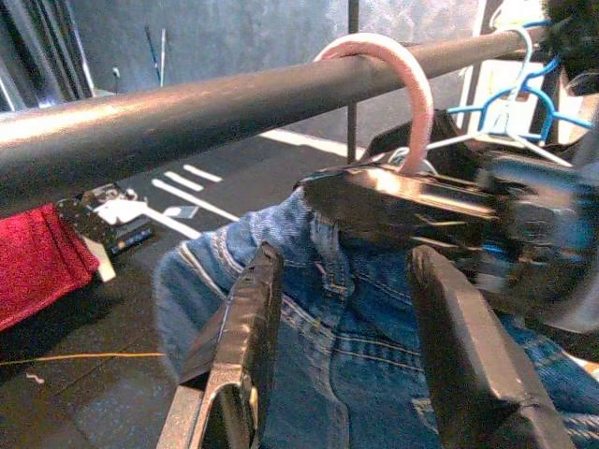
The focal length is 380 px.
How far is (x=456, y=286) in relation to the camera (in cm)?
7.9

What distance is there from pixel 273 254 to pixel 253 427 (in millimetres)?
41

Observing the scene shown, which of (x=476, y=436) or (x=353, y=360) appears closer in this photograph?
(x=476, y=436)

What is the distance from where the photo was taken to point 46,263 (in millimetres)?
964

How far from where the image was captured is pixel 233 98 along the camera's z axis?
0.110 m

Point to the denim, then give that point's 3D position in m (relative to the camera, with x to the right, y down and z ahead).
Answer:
(346, 317), at (0.024, 0.050, 0.205)

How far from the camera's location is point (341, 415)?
22.5 cm

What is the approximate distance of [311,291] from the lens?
0.683 feet

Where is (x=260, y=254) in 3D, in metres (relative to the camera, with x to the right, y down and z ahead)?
(-0.011, 0.008, 0.097)

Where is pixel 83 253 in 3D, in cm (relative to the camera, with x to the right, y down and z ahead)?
(-58.2, 7.5, 100.3)

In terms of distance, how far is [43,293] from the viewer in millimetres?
962

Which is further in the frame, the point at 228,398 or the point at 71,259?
the point at 71,259

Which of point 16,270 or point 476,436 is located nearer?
point 476,436

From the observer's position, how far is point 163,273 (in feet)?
0.824

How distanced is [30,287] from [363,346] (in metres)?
1.032

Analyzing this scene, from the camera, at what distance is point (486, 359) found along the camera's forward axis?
6.5 cm
